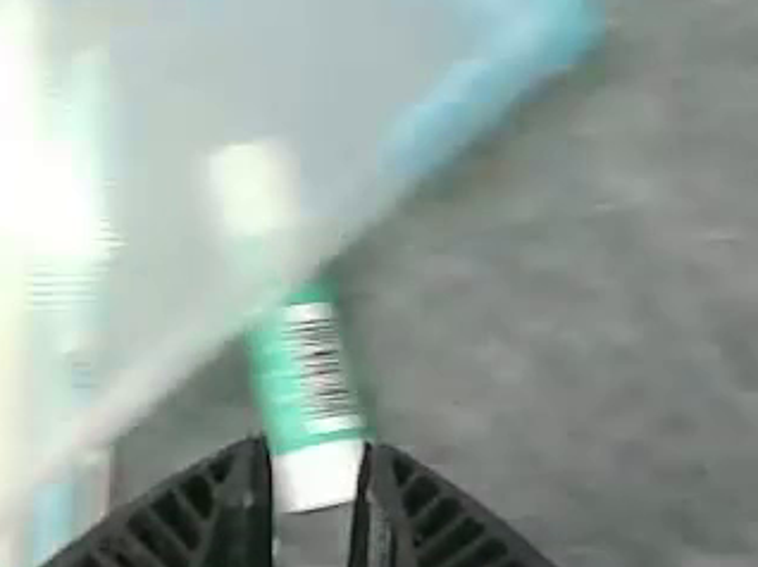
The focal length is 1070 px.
**I need the width of the green-and-white tube. A rough figure will do. Reply in plain English.**
Something like 2 cm.

**Let me know the length of the green-and-white tube. A rough figure will do. Reply in plain English.**
Around 5 cm, longest side.

